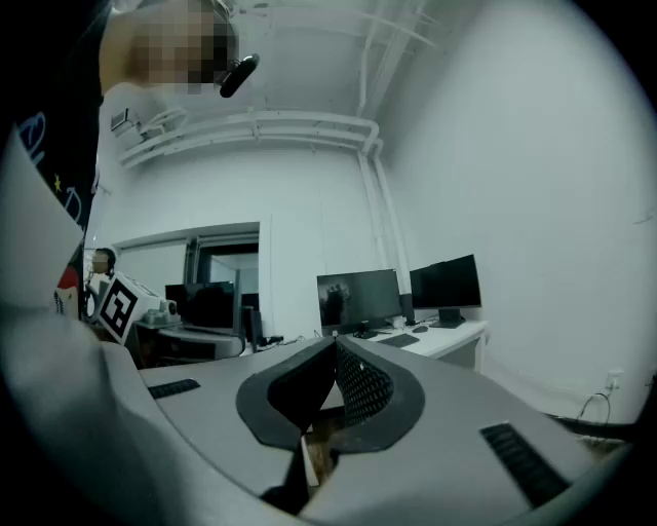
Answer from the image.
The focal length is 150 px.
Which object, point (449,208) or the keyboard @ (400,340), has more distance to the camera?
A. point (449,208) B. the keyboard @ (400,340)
A.
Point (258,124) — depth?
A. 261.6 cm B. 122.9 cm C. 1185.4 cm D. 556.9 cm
B.
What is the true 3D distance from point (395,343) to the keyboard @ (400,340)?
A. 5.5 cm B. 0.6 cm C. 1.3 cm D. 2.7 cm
A.
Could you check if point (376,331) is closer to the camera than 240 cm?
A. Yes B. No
A.
